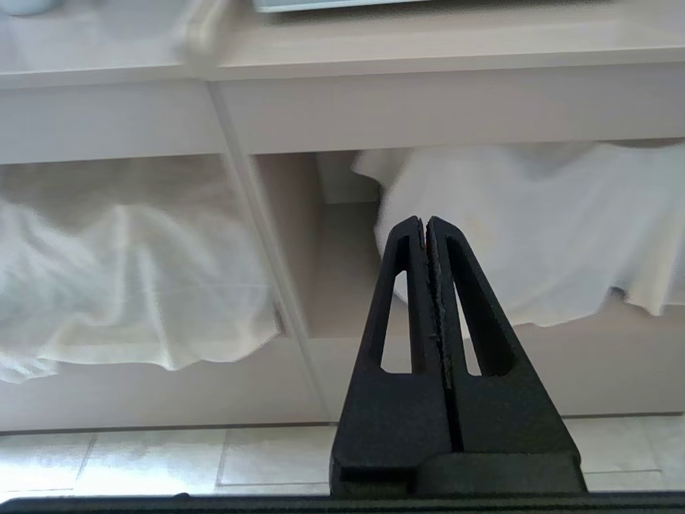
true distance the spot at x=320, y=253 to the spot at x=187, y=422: 0.526 meters
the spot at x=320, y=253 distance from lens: 0.918 meters
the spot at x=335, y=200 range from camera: 1.007 meters
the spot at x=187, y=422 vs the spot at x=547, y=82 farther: The spot at x=187, y=422
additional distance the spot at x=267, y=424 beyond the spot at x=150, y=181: 0.336 meters
